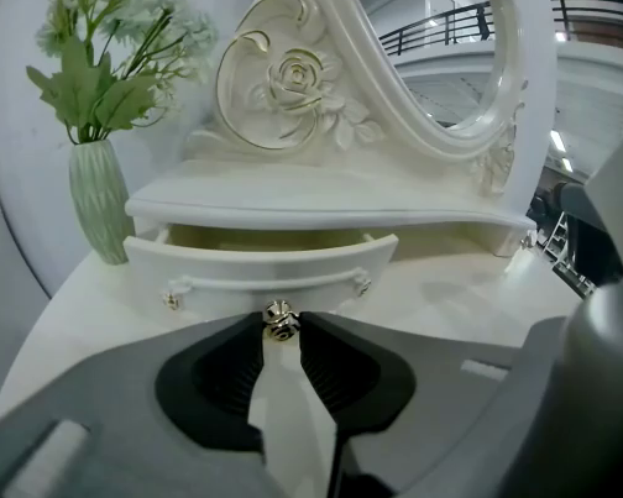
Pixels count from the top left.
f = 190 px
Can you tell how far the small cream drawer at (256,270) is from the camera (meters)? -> 0.100 meters, roughly.
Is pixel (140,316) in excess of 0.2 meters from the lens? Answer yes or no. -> no
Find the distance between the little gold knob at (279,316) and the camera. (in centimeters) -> Looks like 10.8 centimeters.
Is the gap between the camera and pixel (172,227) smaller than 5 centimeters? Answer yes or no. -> no
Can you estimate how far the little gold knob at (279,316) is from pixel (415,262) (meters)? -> roughly 0.229 meters
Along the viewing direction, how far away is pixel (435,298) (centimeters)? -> Looks like 21.0 centimeters.
